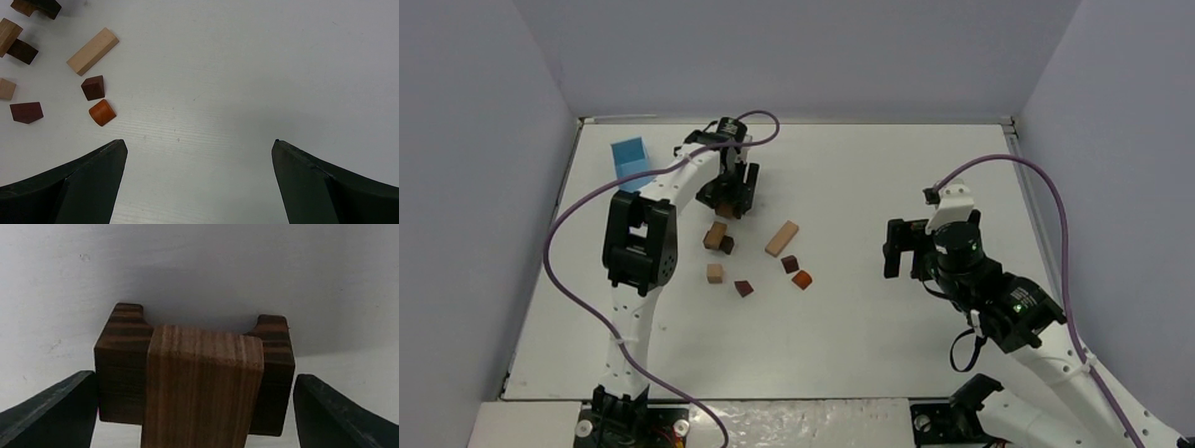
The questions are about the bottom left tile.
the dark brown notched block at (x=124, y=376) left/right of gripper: left
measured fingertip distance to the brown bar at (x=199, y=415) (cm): 3
